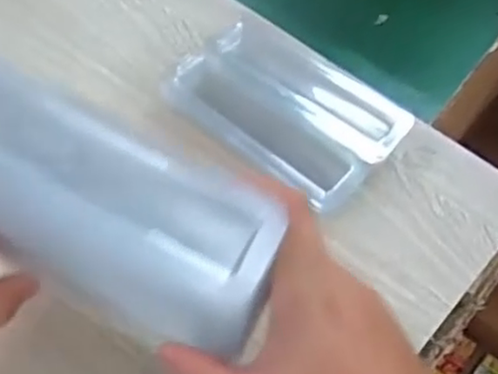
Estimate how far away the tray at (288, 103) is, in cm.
43.3
